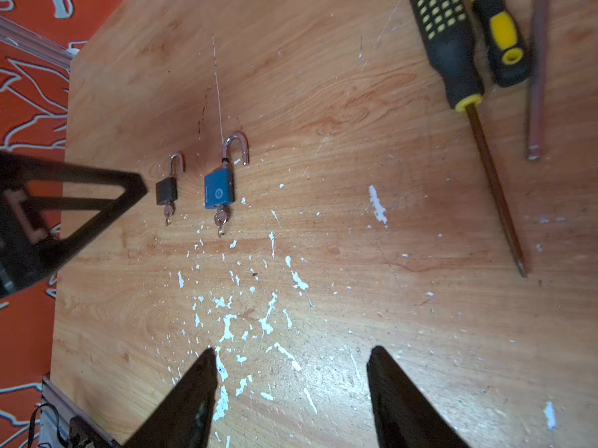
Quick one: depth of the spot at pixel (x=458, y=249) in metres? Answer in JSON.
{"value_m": 0.161}
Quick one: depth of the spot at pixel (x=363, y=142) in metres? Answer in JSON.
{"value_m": 0.198}
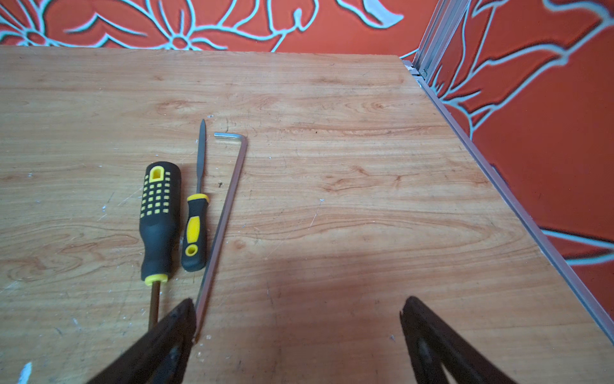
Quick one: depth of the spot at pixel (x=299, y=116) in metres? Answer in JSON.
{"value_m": 0.282}
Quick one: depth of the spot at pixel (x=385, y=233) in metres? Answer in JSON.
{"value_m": 0.191}
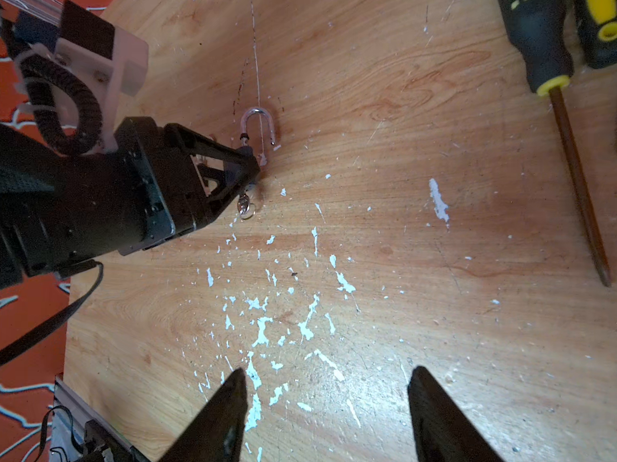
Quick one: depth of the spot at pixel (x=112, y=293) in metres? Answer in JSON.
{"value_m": 0.482}
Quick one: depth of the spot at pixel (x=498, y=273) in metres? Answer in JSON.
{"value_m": 0.152}
